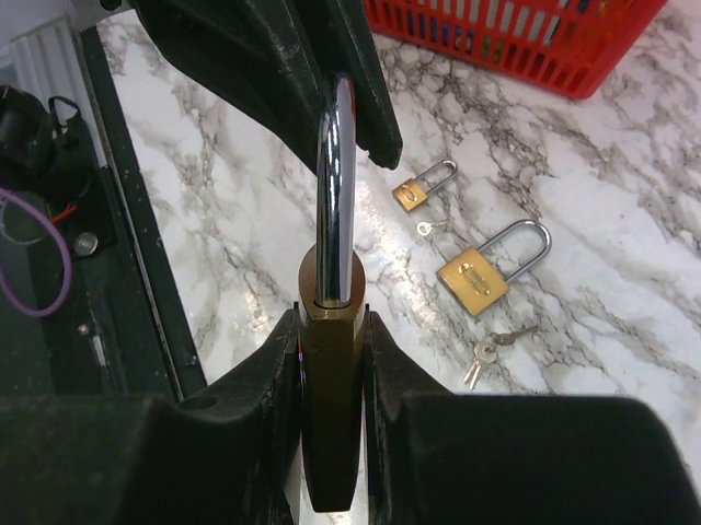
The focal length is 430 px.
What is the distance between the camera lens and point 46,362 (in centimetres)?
47.2

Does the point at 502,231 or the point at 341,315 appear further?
the point at 502,231

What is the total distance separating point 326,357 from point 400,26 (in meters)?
0.507

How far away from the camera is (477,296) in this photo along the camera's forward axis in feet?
1.350

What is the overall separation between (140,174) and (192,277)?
0.532ft

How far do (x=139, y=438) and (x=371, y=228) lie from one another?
0.435m

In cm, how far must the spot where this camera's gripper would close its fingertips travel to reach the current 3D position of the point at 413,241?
31.4

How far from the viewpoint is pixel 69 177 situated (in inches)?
19.59

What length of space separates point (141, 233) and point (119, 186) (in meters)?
0.076

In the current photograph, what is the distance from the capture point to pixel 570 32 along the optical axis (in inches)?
15.14

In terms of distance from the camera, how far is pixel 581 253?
422mm

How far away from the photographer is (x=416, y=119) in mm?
492

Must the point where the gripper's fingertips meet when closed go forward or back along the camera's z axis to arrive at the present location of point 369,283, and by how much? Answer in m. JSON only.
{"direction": "forward", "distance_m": 0.296}

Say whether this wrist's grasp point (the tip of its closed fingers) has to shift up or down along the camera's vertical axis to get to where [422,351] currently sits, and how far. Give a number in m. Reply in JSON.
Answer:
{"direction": "down", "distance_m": 0.065}

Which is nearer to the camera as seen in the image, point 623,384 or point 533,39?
point 623,384

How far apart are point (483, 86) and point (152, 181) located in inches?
16.11

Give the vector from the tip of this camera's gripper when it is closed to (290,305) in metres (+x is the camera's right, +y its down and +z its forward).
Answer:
(-0.060, 0.023, 0.303)

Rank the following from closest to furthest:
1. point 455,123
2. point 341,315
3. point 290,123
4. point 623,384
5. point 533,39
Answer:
point 341,315, point 290,123, point 623,384, point 533,39, point 455,123

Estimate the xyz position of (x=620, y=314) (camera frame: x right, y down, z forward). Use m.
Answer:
(0.251, 0.047, 0.401)

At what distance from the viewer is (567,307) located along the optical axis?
41.0 centimetres

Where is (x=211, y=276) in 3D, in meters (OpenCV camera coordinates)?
(-0.156, 0.013, 0.475)

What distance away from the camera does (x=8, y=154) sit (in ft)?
1.333

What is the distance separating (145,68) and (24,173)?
0.230 m

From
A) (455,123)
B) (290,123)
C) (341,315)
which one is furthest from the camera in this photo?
(455,123)

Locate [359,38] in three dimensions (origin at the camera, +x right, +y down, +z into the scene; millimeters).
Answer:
(2, -56, 105)

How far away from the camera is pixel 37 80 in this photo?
601mm

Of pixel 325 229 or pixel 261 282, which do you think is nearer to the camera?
pixel 325 229
